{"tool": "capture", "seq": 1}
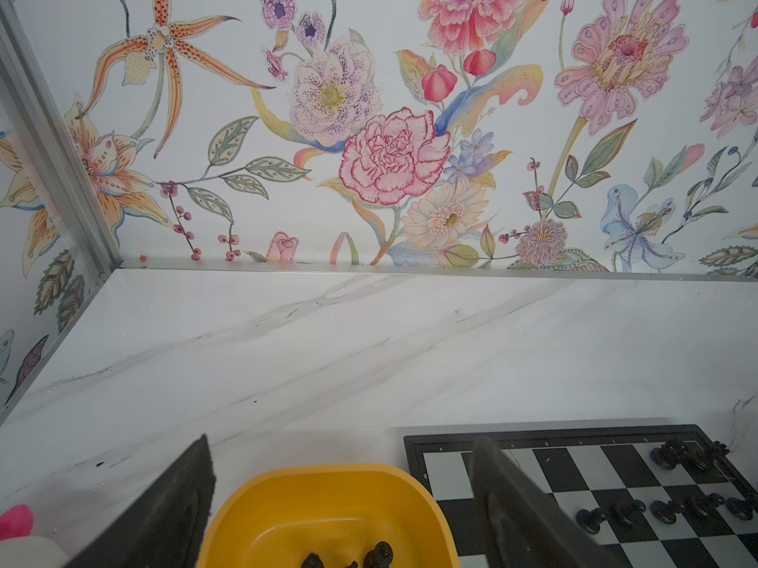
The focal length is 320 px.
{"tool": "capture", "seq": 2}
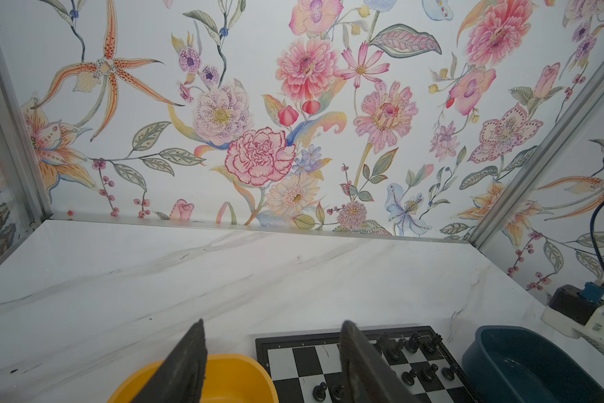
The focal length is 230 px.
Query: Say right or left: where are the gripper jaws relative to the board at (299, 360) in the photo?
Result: Left.
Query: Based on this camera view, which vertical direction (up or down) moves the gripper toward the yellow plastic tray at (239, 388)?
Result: Down.
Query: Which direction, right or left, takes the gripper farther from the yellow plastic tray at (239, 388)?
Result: Right.
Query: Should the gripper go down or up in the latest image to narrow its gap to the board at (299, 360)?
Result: Down.
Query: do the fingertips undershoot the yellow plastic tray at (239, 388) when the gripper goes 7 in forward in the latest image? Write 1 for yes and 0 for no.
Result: 0
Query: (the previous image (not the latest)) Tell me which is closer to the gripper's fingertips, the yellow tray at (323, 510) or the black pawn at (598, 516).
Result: The yellow tray.
